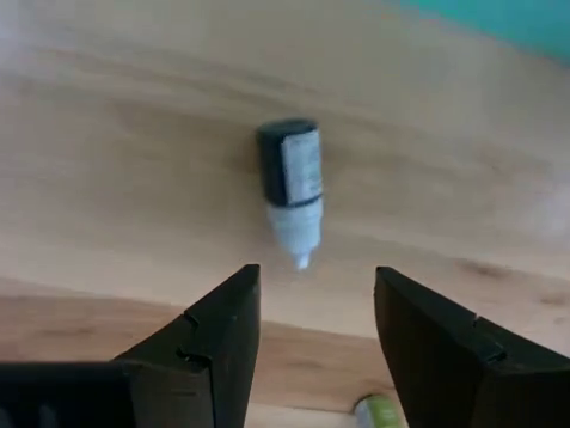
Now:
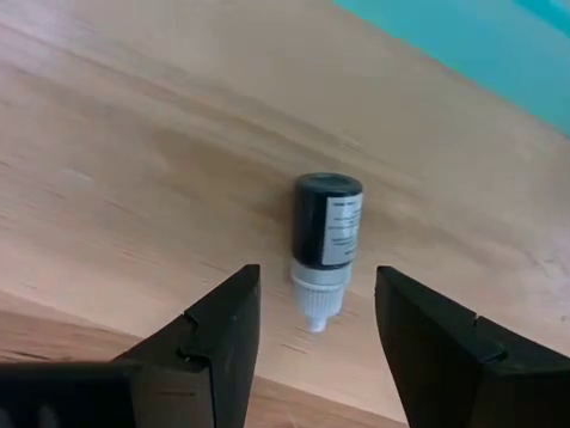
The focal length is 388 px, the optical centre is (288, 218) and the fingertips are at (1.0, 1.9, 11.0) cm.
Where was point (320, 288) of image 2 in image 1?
[295, 226]
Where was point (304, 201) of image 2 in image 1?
[266, 148]
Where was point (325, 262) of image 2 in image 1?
[295, 200]
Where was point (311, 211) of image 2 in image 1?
[271, 153]
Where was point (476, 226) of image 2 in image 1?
[427, 146]
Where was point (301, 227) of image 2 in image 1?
[268, 173]
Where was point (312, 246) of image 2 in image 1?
[281, 188]
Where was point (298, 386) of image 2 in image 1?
[293, 323]
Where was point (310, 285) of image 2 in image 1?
[285, 225]
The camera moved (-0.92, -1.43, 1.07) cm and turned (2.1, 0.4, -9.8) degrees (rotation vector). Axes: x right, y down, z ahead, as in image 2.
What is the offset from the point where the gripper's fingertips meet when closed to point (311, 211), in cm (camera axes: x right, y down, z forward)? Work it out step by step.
In image 1: (271, 153)
Lens distortion: small
Without the rotation = (271, 153) rotated by (-2.1, -0.4, 9.8) degrees = (278, 165)
Parallax in y = 165 - 211 = -46 px
Pixels from centre = 165 - 218 = -53 px
Depth = (focal length · move down - pixels from centre · move ahead) / parallax = (388 · (-1.43) - (-53) · 1.07) / (-46) = (-554.84 - (-56.71)) / (-46) = -498.13 / (-46) = 10.8 cm
Right of the camera = (x - centre x) · depth / focal length = (311 - 288) · 10.8 / 388 = 0.6 cm
Down from the camera = (y - centre y) · depth / focal length = (211 - 218) · 10.8 / 388 = -0.2 cm
From the fingertips = (right, down, depth) - fingertips = (0.6, -0.2, 10.8) - (1.0, 1.9, 11.0) = (-0.4, -2.1, -0.2) cm
Is that point where the fingertips would close? no
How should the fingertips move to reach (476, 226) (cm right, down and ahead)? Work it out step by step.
In image 1: (427, 146)
Lens distortion: small
Without the rotation = (427, 146) rotated by (-2.1, -0.4, 9.8) degrees = (432, 185)
Parallax in x = 432 - 476 = -44 px
Pixels from centre = 432 - 288 = 144 px
Depth = (focal length · move right - pixels from centre · move ahead) / parallax = (388 · (-0.92) - 144 · 1.07) / (-44) = (-356.96 - 154.08) / (-44) = -511.04 / (-44) = 11.6 cm
Right of the camera = (x - centre x) · depth / focal length = (476 - 288) · 11.6 / 388 = 5.6 cm
Down from the camera = (y - centre y) · depth / focal length = (226 - 218) · 11.6 / 388 = 0.2 cm
From the fingertips = (right, down, depth) - fingertips = (5.6, 0.2, 11.6) - (1.0, 1.9, 11.0) = (4.6, -1.7, 0.6) cm
Is that point where the fingertips would close? maybe
